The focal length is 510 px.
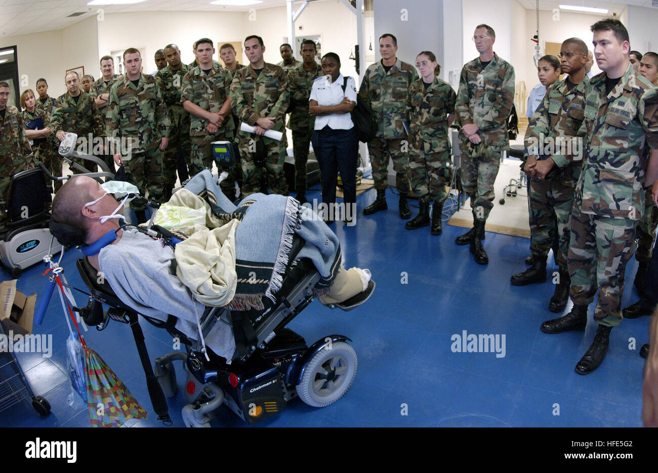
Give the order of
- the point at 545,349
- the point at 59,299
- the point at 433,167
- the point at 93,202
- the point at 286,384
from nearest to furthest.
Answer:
the point at 93,202 < the point at 286,384 < the point at 545,349 < the point at 59,299 < the point at 433,167

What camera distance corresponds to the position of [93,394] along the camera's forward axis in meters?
2.23

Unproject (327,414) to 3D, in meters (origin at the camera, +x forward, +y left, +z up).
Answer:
(2.63, 0.01, -0.93)

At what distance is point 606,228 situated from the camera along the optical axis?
2846 millimetres

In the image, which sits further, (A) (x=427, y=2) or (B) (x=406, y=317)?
(A) (x=427, y=2)

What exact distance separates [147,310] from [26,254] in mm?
3296

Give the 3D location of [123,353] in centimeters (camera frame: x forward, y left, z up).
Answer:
(329, 133, -76)

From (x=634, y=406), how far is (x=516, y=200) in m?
3.62

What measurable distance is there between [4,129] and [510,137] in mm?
5184

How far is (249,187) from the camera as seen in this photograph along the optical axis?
225 inches

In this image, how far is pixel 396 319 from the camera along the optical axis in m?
3.48

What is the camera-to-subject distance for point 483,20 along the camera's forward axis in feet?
24.0

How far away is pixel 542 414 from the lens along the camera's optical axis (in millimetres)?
2531

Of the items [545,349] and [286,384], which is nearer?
[286,384]

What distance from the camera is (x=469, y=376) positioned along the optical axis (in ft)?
9.36

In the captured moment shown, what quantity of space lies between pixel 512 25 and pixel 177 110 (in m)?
5.50

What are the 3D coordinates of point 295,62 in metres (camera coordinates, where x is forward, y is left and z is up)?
(6.59, 0.44, 2.26)

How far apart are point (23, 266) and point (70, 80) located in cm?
290

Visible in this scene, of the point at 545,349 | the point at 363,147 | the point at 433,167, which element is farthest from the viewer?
the point at 363,147

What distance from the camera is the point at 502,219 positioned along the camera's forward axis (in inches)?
207

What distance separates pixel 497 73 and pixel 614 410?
2771mm

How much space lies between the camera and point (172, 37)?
1188 cm
